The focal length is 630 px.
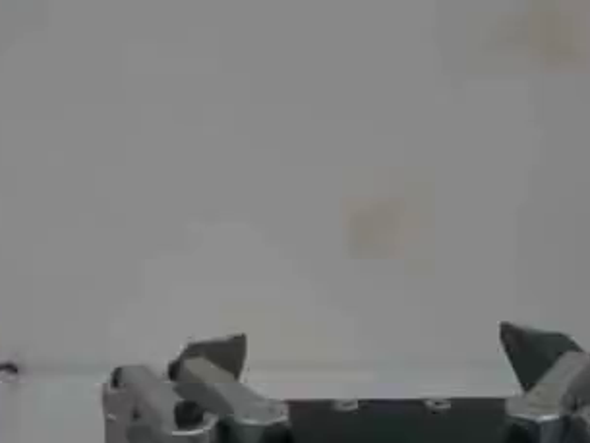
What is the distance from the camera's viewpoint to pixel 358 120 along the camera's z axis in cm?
55.8

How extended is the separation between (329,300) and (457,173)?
6.74 inches

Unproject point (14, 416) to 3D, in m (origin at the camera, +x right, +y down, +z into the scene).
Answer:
(-0.244, 0.170, 0.580)

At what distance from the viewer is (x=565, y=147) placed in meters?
0.55

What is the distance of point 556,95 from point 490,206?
114 mm

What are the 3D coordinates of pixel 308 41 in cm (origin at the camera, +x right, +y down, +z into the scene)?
(1.2, -15.6, 54.2)

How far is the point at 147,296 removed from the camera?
0.62 metres

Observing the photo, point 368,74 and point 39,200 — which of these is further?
point 39,200

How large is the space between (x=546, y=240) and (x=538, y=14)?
0.673 feet

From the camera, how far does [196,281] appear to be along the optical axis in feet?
2.02

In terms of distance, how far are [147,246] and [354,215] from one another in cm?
19.7

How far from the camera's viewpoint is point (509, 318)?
598 millimetres

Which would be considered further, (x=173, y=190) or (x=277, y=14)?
(x=173, y=190)

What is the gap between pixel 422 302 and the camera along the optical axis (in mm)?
602

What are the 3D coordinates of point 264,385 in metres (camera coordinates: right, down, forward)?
(-0.028, 0.153, 0.601)

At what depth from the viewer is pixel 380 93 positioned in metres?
0.55

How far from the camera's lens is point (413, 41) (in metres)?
0.53

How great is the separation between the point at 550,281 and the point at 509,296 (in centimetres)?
4.1

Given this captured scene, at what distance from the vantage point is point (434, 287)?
0.60 m

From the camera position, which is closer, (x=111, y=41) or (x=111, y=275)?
(x=111, y=41)

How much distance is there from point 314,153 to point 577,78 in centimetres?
24.2
